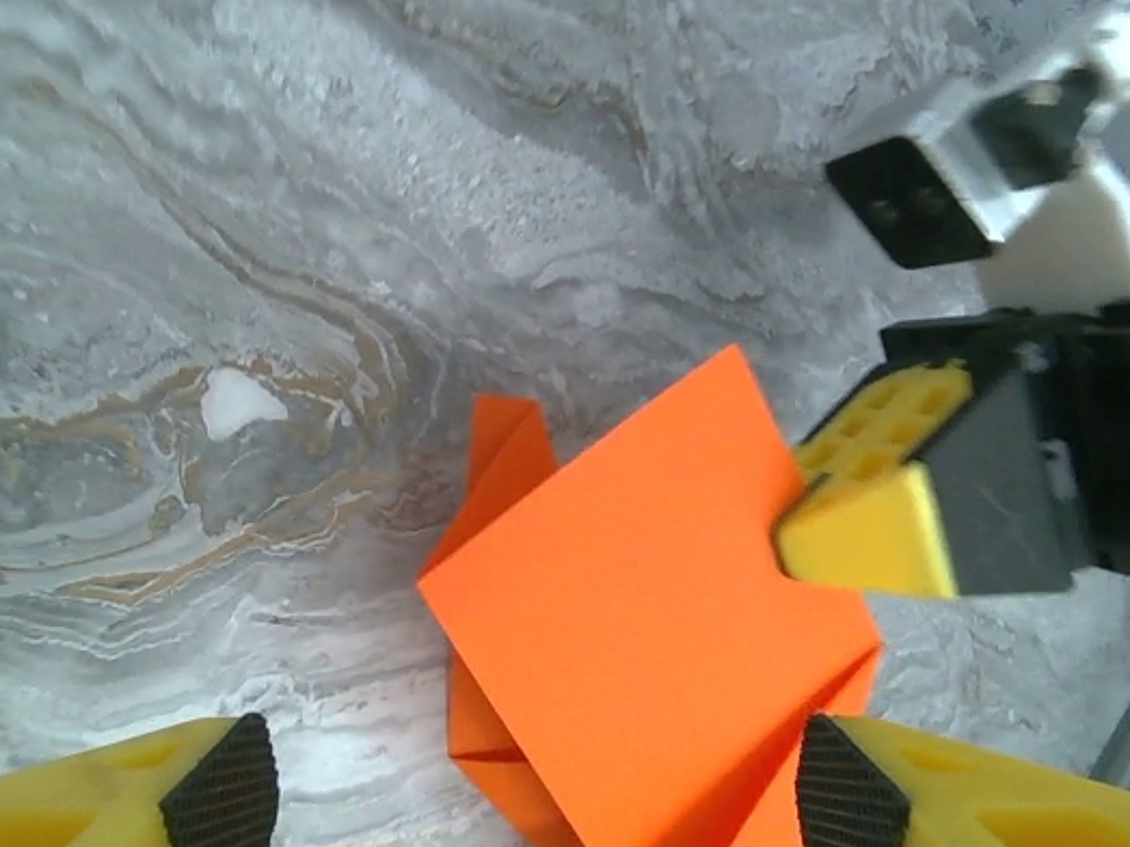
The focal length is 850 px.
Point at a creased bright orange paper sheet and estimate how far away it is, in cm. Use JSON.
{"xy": [640, 664], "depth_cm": 19.4}
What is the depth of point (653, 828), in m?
0.196
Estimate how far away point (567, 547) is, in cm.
18.6
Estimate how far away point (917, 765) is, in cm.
7.6
